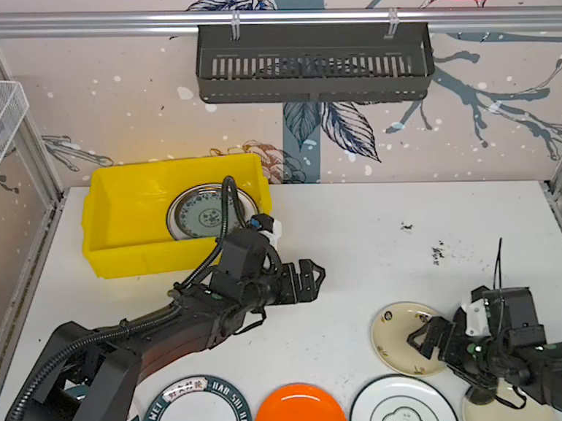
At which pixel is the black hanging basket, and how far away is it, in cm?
(233, 68), 96.8 cm
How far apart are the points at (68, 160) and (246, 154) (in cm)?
41.6
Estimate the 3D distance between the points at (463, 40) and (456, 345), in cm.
59.3
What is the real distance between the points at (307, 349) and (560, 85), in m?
0.752
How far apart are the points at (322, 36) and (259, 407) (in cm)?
66.7
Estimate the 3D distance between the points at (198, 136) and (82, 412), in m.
0.817
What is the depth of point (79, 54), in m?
1.031
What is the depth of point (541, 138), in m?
1.203
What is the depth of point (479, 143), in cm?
121.4
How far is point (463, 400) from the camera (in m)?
0.897
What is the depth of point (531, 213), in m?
1.218
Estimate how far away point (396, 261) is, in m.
1.124
